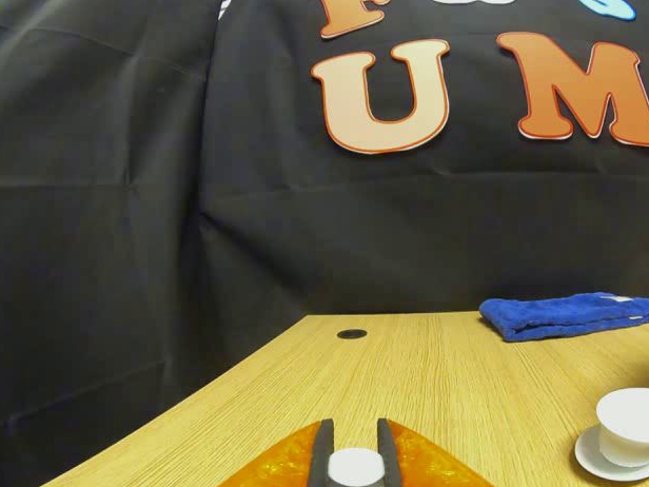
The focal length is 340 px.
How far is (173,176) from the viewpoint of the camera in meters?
0.679

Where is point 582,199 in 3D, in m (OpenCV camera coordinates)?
(0.510, -0.119, 0.530)

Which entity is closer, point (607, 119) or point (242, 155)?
point (607, 119)

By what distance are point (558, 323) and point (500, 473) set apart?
0.369 metres

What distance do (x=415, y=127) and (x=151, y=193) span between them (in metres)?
0.560

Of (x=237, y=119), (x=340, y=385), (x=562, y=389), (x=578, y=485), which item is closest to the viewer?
(x=578, y=485)

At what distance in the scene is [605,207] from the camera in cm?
50.8

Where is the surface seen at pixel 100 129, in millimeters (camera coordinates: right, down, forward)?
(-423, -258, 502)

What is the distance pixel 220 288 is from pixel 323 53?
2.340ft

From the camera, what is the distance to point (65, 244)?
1.454ft

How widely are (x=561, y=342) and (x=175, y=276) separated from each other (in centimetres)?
73.2

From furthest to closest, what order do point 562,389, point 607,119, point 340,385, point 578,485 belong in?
point 607,119, point 340,385, point 562,389, point 578,485

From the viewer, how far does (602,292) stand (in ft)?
1.735

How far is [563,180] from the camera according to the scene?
54.1cm

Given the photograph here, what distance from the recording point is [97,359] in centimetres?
45.8

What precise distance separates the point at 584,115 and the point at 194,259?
0.928 metres

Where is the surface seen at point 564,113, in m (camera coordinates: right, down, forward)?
(0.472, -0.323, 0.512)

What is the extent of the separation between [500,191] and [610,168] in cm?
26.0

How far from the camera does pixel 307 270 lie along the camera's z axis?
778 mm

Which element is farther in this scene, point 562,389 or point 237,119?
point 237,119

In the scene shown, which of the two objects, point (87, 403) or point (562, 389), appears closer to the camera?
point (562, 389)

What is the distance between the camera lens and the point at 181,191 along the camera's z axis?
0.706 meters

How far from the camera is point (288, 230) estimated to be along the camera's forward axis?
77.7 cm
